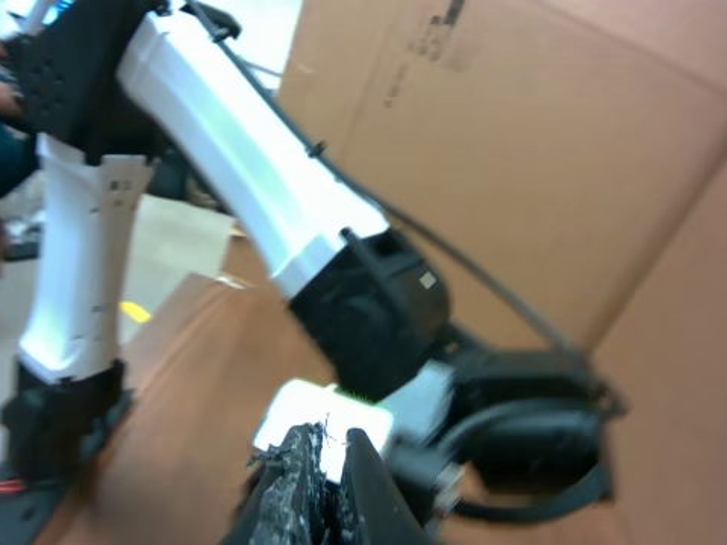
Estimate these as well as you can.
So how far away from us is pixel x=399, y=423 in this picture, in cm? 15.7 cm.
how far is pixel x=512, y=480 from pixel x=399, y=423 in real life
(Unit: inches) 3.9 in.
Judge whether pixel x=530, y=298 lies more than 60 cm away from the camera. Yes.
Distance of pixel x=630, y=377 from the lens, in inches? 35.6 in.
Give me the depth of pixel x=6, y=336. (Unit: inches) 74.8 in.
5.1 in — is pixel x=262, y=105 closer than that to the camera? No.
